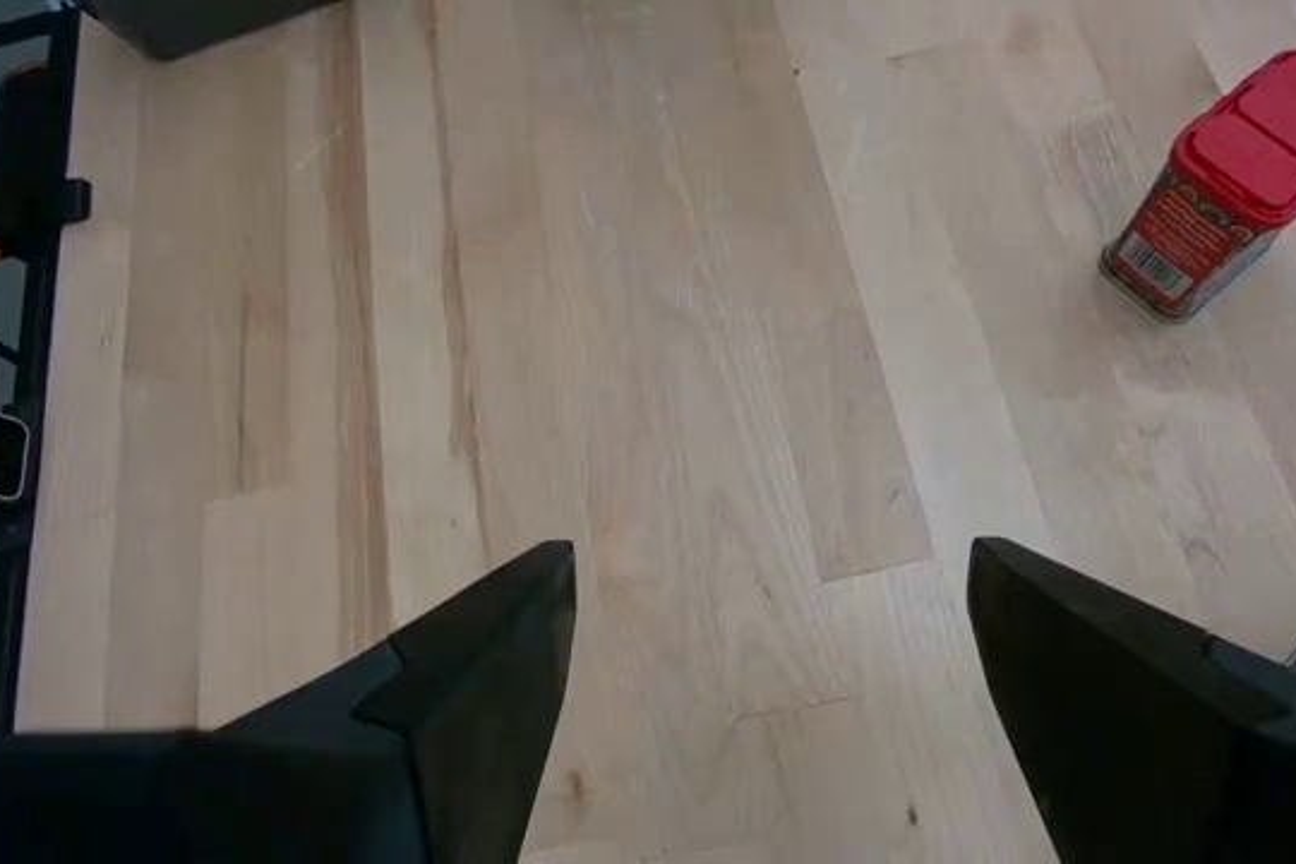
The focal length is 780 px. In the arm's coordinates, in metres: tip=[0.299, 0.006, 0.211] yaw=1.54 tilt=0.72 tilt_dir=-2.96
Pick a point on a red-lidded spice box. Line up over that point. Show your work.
Red-lidded spice box: at (1266, 152)
Going straight down, the gripper lands at: (816, 656)
Offset right in the picture ≈ 0.163 m
Offset up in the picture ≈ 0.160 m
Picture right, in the arm's axes = (cos(yaw), sin(yaw)) = (cos(1.54), sin(1.54)) = (0.031, 1.000)
Picture up, in the arm's axes = (-sin(yaw), cos(yaw)) = (-1.000, 0.031)
Move = offset right * picture right + offset up * picture up = 0.163 * (0.031, 1.000) + 0.160 * (-1.000, 0.031) = (-0.155, 0.168) m
Target = tip + move = (0.299, 0.006) + (-0.155, 0.168) = (0.144, 0.174) m
Length of the move = sqrt((-0.155)^2 + 0.168^2) = 0.229 m
Lined up to begin with (within 0.02 m)? 0.229 >= 0.02, so no
